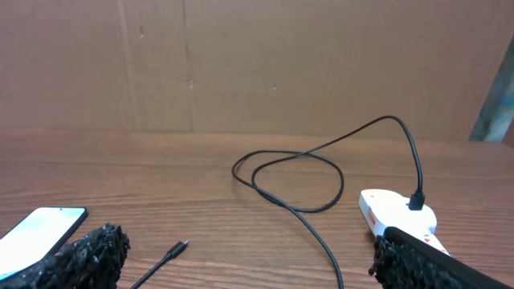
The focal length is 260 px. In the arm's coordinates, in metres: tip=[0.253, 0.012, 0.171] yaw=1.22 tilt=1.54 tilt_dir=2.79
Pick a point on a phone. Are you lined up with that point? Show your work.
Phone: at (38, 236)
Spot straight below the gripper: below the image
Offset right in the image ≈ -0.271 m
Offset up in the image ≈ 0.166 m
Image right, in the arm's axes = (cos(yaw), sin(yaw)) = (cos(1.22), sin(1.22)) = (0.344, 0.939)
Image up, in the arm's axes = (-sin(yaw), cos(yaw)) = (-0.939, 0.344)
Move = offset right × image right + offset up × image up = -0.271 × (0.344, 0.939) + 0.166 × (-0.939, 0.344) = (-0.249, -0.197) m
New position = tip + move = (0.253, 0.012) + (-0.249, -0.197) = (0.004, -0.185) m
Length of the move = √((-0.249)² + (-0.197)²) = 0.318 m
Lined up (within 0.02 m)? 0.318 ≥ 0.02, so no
